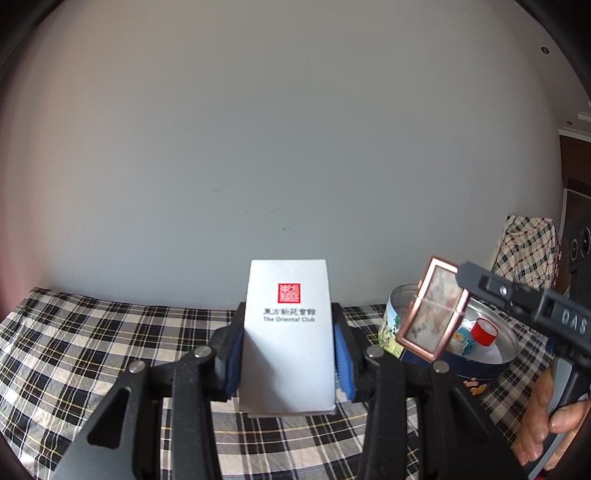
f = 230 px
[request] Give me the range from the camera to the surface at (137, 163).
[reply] 271 millimeters
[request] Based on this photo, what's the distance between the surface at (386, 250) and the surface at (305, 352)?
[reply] 393 millimeters
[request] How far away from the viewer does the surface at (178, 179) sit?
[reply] 298 millimeters
